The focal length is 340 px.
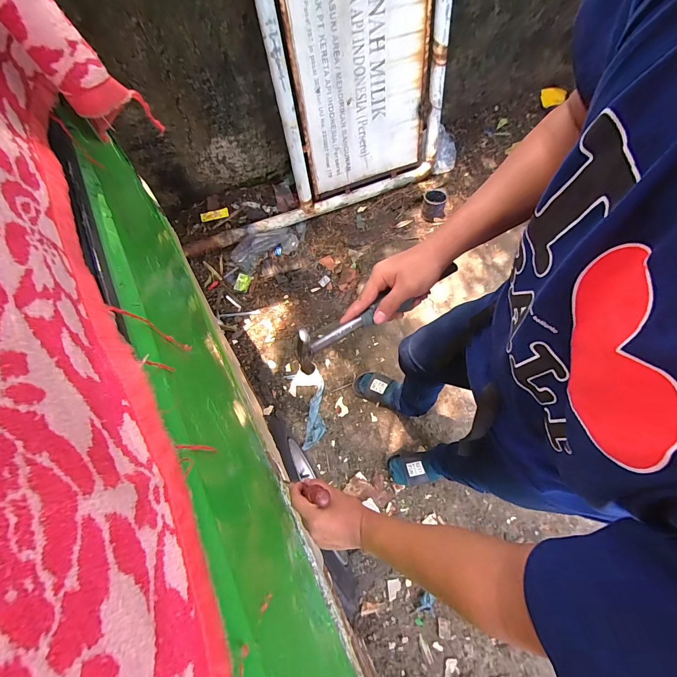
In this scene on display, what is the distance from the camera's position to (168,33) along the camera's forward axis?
105.7 centimetres

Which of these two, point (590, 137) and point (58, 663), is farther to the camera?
point (590, 137)

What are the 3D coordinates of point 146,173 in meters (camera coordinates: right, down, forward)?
(-0.766, -0.657, 1.360)

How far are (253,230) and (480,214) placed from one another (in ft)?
3.996

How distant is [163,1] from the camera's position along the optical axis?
0.995 meters

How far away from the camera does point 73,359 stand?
0.918ft

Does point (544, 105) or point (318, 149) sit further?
point (544, 105)

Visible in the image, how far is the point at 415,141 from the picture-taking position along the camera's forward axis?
1489 mm

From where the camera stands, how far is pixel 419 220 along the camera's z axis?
5.030 feet

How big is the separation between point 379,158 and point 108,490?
1.582m

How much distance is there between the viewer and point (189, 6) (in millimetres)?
1021

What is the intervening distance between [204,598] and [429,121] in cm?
167.3

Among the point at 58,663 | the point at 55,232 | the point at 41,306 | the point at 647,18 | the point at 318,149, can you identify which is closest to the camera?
the point at 58,663

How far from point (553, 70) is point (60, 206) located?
2.260 metres

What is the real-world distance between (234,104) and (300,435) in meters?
1.247

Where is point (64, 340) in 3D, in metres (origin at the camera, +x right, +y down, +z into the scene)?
(-0.226, 0.001, 0.281)

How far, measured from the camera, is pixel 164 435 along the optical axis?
1.017ft

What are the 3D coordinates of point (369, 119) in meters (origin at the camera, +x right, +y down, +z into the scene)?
(0.125, -0.878, 1.364)

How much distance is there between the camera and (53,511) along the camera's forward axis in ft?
0.602

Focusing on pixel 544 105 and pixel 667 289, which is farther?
pixel 544 105

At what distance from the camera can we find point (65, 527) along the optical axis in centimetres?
18.8

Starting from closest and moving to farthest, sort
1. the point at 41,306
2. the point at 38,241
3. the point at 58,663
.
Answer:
the point at 58,663, the point at 41,306, the point at 38,241

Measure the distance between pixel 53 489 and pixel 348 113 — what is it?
58.64 inches
